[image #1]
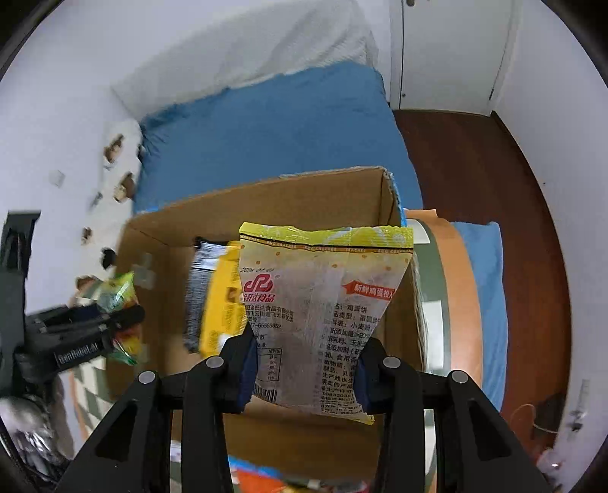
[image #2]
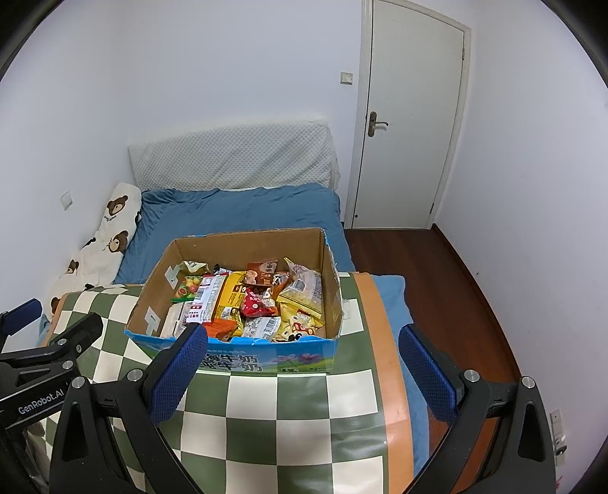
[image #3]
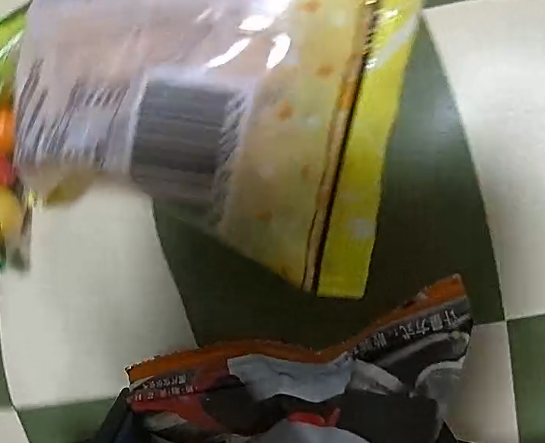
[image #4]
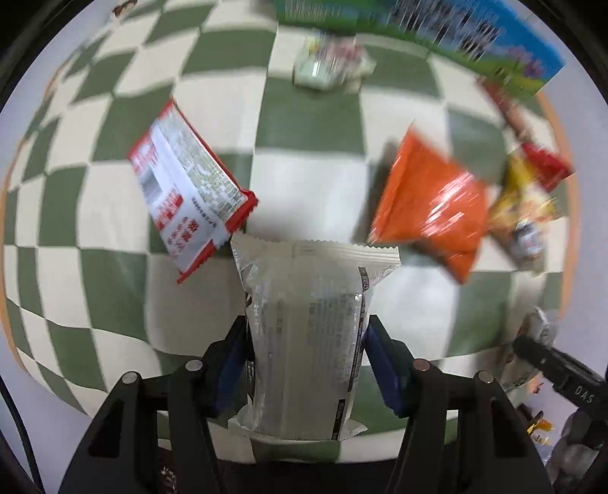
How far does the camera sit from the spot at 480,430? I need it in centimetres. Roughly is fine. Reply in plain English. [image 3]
From the lens, the spot at 480,430 is about 10 cm away.

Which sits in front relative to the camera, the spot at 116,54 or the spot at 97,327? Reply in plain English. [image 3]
Of the spot at 116,54 and the spot at 97,327, the one in front from the camera's view is the spot at 116,54.

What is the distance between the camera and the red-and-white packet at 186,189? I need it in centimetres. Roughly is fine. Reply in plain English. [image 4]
From where the picture was taken, the red-and-white packet at 186,189 is about 15 cm away.

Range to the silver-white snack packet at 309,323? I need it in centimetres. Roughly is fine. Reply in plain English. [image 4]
Relative to the camera, the silver-white snack packet at 309,323 sits at a depth of 9 cm.

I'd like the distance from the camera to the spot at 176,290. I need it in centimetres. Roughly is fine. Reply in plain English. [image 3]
The spot at 176,290 appears at a camera distance of 12 cm.

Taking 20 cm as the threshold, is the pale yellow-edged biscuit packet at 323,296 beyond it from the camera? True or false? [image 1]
false

